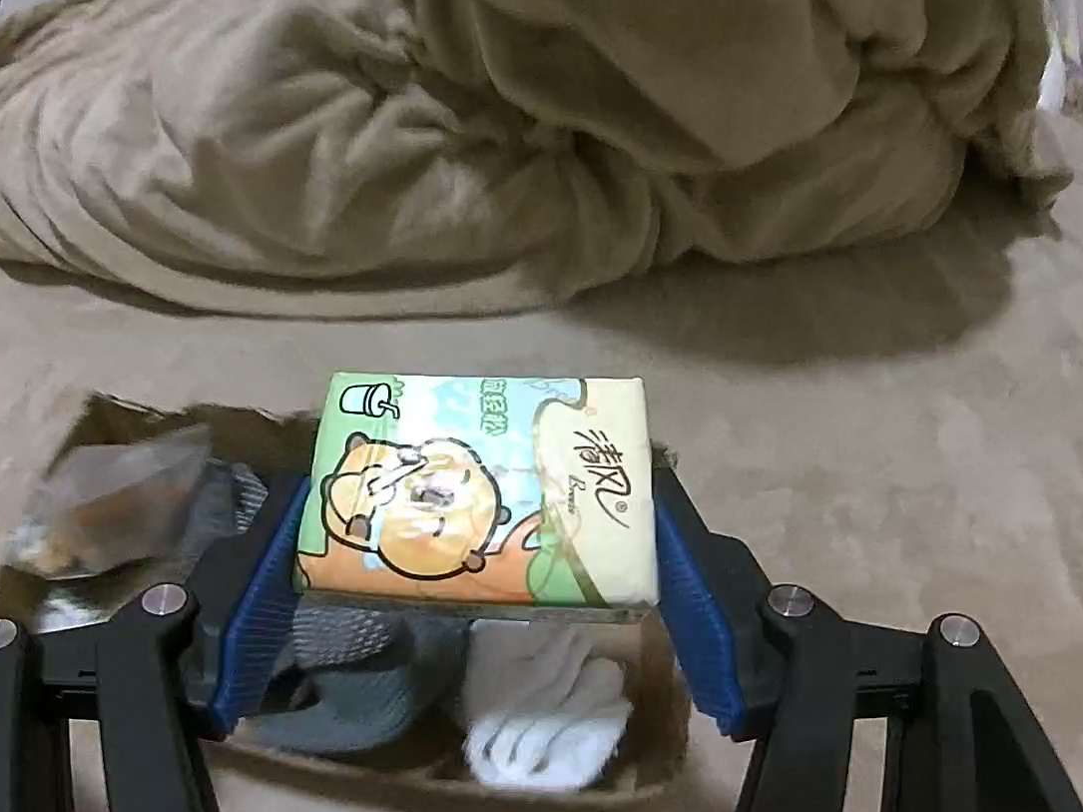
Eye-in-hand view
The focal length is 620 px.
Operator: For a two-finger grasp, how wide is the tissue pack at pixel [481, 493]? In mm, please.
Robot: 60
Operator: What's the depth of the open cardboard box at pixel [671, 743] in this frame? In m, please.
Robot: 0.129
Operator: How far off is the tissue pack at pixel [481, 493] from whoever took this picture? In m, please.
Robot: 0.102
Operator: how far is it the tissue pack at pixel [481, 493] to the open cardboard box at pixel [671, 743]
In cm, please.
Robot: 10.1
